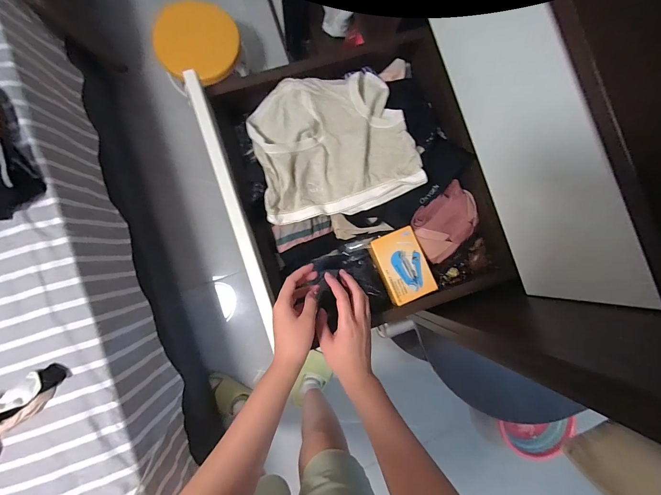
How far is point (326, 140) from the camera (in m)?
0.484
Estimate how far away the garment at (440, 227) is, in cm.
54.5
